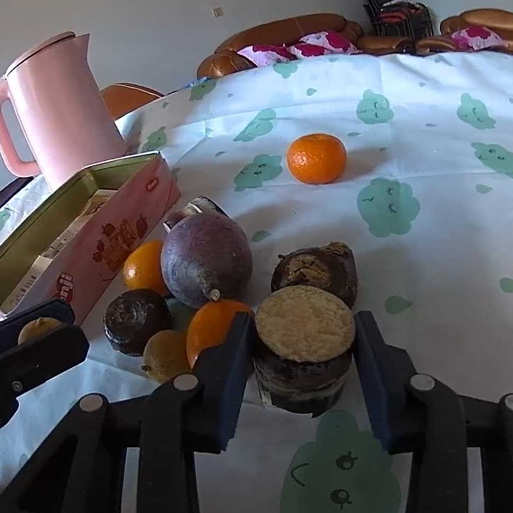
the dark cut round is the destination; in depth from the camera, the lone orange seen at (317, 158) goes closer
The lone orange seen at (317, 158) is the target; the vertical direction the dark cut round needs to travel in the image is up.
